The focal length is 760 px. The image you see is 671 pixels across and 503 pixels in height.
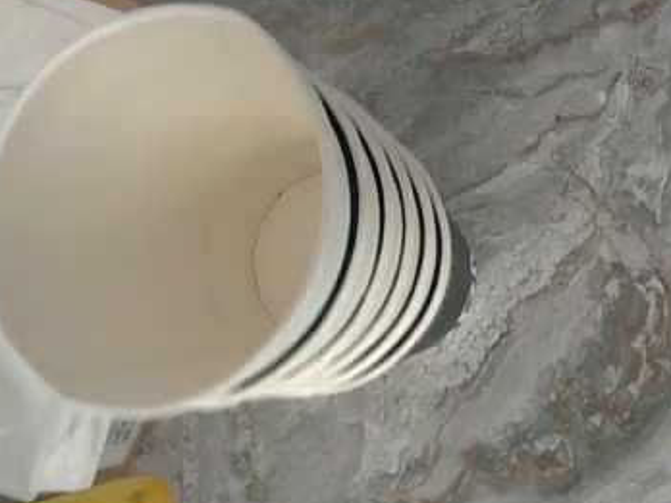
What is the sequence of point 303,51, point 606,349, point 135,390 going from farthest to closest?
point 303,51
point 606,349
point 135,390

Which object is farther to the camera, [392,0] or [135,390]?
[392,0]

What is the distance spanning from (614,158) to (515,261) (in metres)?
0.063

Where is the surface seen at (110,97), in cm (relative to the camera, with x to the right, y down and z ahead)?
(-5.3, -3.7, 18.9)

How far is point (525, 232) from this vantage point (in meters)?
0.329

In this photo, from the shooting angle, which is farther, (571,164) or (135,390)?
(571,164)

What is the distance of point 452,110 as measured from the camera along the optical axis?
349 millimetres

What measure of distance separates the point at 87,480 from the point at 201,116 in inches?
6.60

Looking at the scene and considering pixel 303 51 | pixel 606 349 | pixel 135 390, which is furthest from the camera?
pixel 303 51

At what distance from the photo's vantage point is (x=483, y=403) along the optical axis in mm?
327

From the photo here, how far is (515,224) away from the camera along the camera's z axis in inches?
13.04

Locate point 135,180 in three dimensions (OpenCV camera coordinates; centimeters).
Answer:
(-5.1, -1.9, 20.7)

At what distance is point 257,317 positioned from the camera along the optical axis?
0.267 m

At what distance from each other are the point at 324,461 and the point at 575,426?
4.54 inches

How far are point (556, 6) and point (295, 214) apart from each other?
0.167 metres

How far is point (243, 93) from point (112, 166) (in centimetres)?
3.8

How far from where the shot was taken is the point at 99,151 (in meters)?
0.197

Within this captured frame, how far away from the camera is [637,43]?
0.320m

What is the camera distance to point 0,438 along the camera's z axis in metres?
0.354

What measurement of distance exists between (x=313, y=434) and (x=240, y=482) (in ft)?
0.142

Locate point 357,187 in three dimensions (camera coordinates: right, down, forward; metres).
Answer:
(0.005, -0.014, 0.169)

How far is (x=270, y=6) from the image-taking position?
39.4 cm

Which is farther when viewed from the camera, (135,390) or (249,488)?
(249,488)
